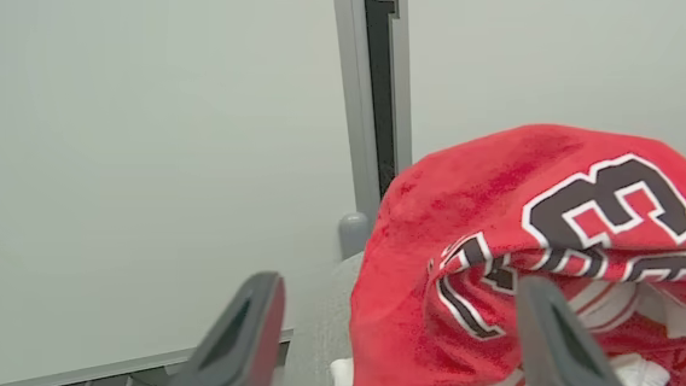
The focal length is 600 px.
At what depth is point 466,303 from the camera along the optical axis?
0.212 m

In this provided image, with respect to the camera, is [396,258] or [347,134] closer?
[396,258]

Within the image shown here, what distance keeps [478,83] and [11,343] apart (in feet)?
2.140

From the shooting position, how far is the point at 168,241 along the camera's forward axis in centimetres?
72.5

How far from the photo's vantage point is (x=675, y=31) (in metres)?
0.685

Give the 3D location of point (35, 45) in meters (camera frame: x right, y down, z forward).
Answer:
(-0.294, -0.141, 0.615)

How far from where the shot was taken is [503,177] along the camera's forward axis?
0.269 meters

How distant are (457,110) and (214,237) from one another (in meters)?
0.328

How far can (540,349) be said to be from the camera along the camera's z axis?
0.293 ft

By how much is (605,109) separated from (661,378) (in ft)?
1.802

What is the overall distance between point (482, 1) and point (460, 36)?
4.2cm

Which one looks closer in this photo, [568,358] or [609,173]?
[568,358]

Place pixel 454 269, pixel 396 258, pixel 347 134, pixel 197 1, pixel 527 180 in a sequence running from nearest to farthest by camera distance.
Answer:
pixel 454 269 → pixel 527 180 → pixel 396 258 → pixel 197 1 → pixel 347 134

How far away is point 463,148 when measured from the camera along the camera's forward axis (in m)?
0.303

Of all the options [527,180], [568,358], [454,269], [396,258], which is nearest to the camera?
[568,358]

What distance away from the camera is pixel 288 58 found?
2.145 feet

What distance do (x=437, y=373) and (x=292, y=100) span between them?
492 millimetres

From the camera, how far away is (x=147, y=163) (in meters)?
0.680

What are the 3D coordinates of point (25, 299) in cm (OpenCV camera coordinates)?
(-37.7, 12.9, 72.8)

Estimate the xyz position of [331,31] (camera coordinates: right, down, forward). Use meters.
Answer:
(-0.011, -0.168, 0.649)

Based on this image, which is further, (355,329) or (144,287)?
(144,287)

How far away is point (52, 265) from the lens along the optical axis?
71.4 centimetres

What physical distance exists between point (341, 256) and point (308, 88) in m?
0.222
